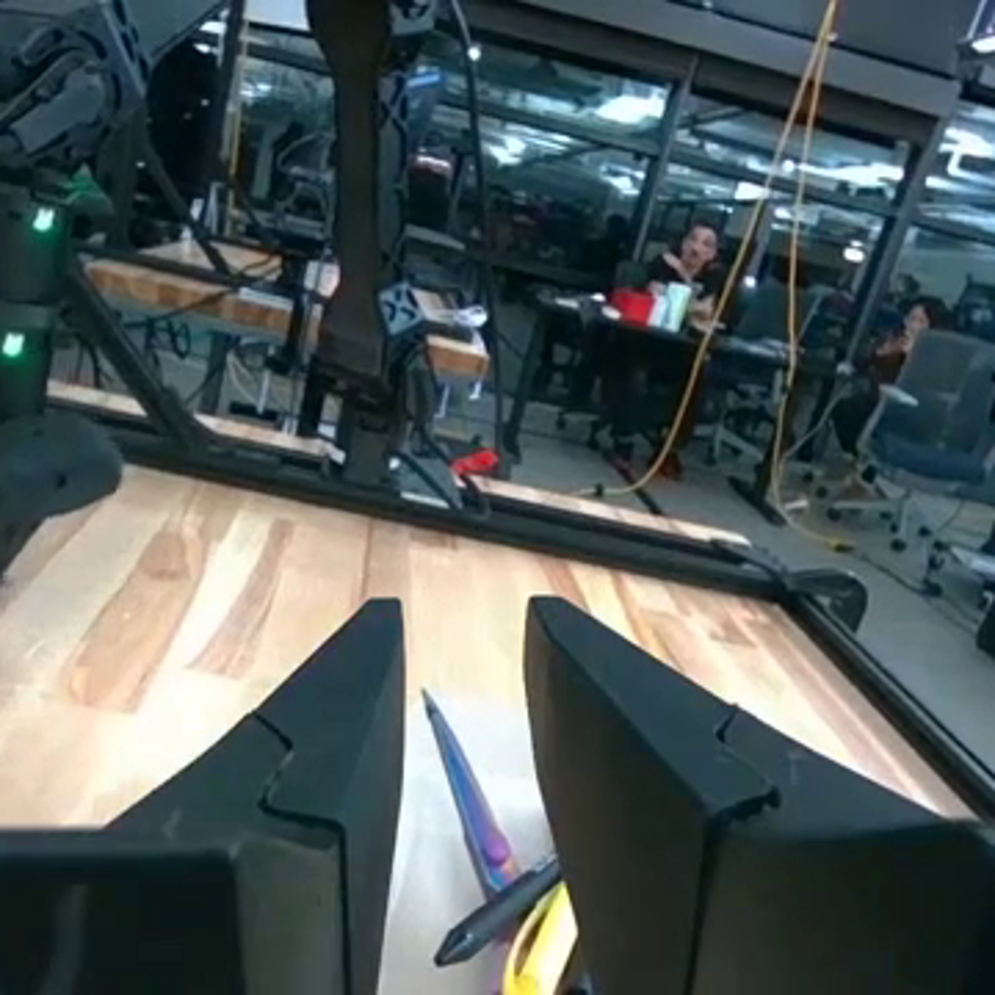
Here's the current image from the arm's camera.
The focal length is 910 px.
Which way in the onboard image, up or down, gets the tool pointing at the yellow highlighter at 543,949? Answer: down
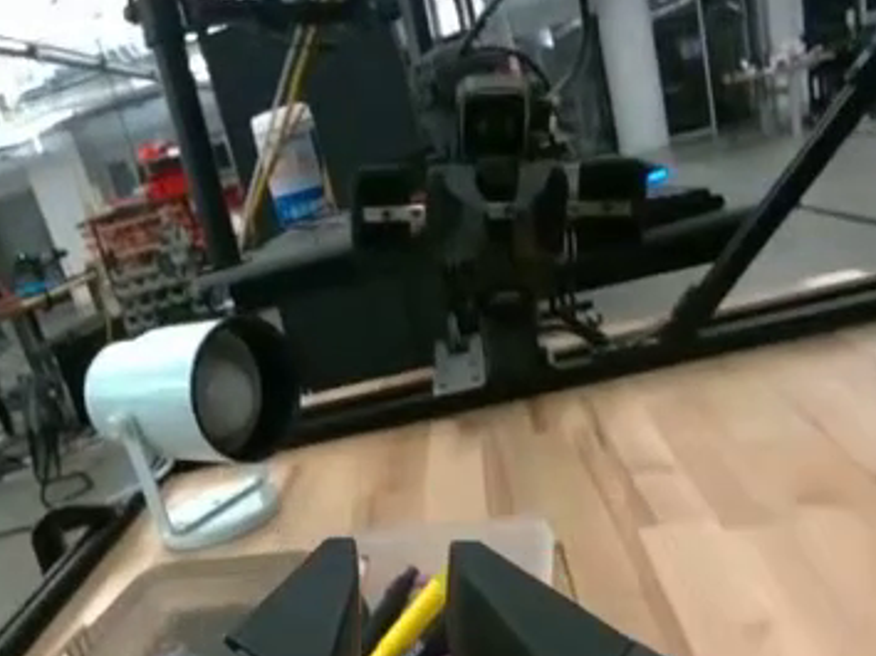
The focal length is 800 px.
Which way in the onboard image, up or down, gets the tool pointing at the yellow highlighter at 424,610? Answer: down
